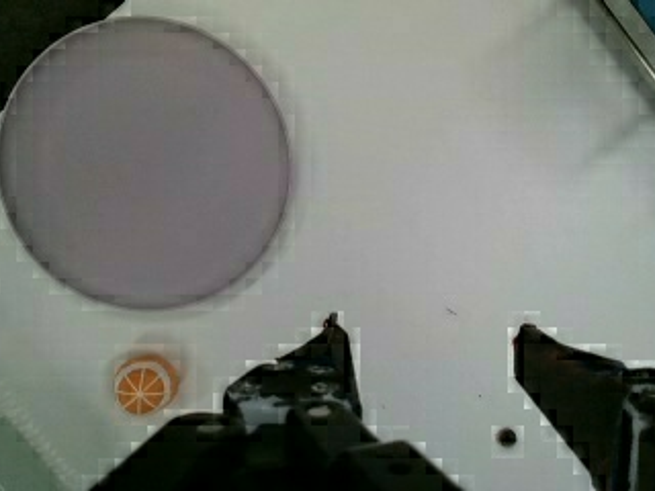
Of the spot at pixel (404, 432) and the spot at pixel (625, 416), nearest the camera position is the spot at pixel (625, 416).
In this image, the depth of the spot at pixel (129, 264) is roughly 0.511 meters.
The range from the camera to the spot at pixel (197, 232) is 0.512 meters.
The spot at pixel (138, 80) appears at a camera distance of 0.507 meters.
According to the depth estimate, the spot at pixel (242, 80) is 0.511 meters from the camera.
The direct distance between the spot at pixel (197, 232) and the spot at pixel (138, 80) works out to 0.132 meters.
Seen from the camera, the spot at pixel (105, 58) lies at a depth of 0.503 meters.
